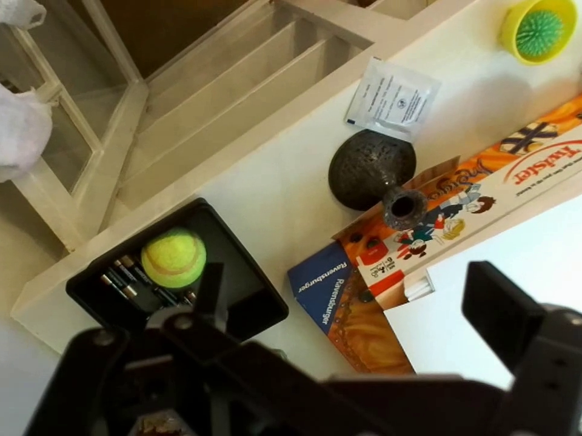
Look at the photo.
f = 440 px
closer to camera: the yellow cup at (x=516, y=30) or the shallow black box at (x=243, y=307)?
the yellow cup
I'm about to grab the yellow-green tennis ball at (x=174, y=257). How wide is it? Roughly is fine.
0.06 m
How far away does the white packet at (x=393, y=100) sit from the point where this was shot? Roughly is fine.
0.43 m
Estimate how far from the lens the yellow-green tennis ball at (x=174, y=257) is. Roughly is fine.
0.44 m
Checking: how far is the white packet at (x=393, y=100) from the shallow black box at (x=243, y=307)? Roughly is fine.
0.28 m
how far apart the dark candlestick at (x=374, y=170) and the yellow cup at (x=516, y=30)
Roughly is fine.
0.17 m
